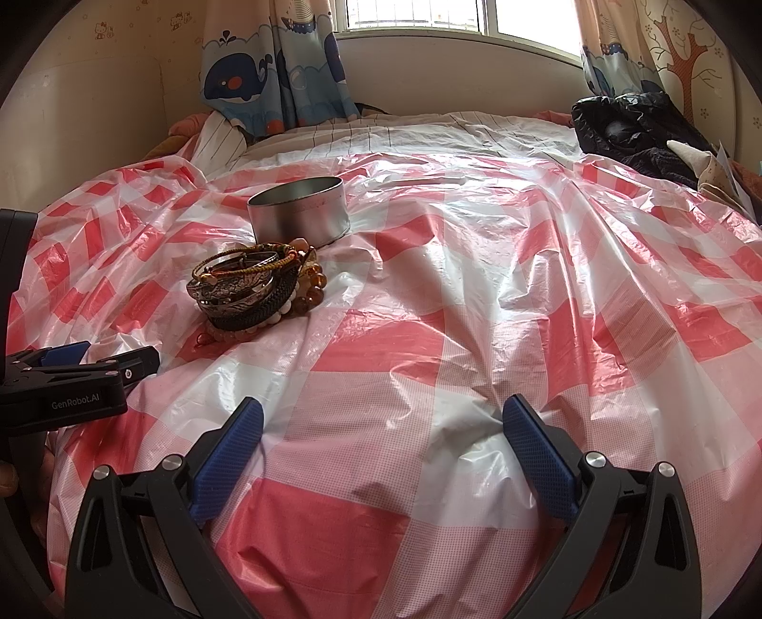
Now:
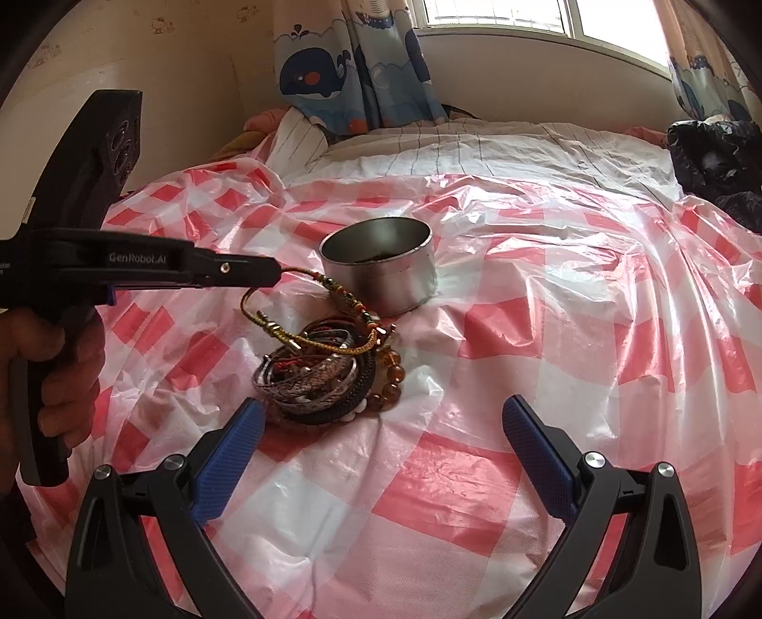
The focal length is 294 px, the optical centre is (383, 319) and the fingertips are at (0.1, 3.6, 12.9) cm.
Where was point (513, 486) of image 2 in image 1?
[441, 334]
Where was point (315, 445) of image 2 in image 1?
[249, 342]
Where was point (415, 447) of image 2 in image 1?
[342, 320]
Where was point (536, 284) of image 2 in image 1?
[434, 207]
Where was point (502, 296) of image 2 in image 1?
[406, 220]
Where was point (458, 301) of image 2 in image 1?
[369, 230]
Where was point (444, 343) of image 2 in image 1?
[359, 254]
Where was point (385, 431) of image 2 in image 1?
[313, 318]
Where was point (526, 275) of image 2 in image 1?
[425, 203]
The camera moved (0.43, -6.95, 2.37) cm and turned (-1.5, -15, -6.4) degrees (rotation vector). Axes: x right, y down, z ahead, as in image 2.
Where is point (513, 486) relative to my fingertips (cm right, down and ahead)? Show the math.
Same point in image 1: (441, 334)
Lens distortion: too large to triangulate
Depth ≈ 11.0 cm
Right of the camera ≈ 6.0 cm
Down from the camera ≈ 7.7 cm
From the fingertips = (right, down, depth) − fingertips = (6.0, 7.7, 11.0) − (0.1, 3.6, 12.9) = (5.9, 4.1, -1.9) cm
Would the fingertips close on that exact spot? no
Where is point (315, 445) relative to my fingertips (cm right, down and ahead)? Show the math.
Same point in image 1: (249, 342)
Lens distortion: too large to triangulate
Depth ≈ 15.2 cm
Right of the camera ≈ -3.9 cm
Down from the camera ≈ 7.2 cm
From the fingertips = (right, down, depth) − fingertips = (-3.9, 7.2, 15.2) − (0.1, 3.6, 12.9) = (-4.0, 3.6, 2.3) cm
Would the fingertips close on that exact spot? no
